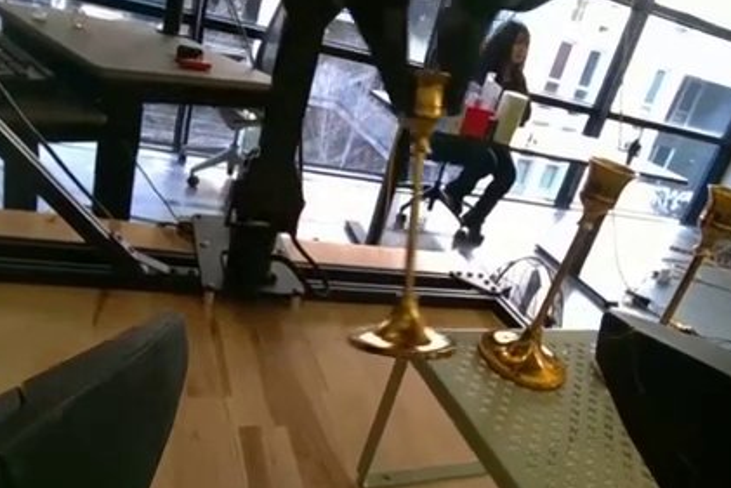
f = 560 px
Operator: If this photo were cropped to just its left half, would most of the brass holder located at x=520, y=358 survive the crop?
Robot: No
Operator: If this photo were printed as a transparency, would the brass holder located at x=520, y=358 appear on the right or left when viewed face-up?
Robot: Right
Operator: Compared with the right side of the image, does the left side show less or more of the candle stick holder located at x=728, y=211?
Robot: Less
